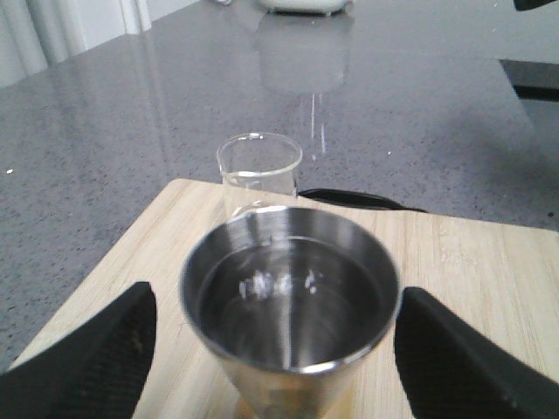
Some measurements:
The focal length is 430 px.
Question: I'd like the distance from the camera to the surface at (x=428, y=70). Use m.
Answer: 0.616 m

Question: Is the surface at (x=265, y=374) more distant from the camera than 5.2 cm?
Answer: Yes

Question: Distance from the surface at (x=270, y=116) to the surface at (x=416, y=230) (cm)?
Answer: 24.6 cm

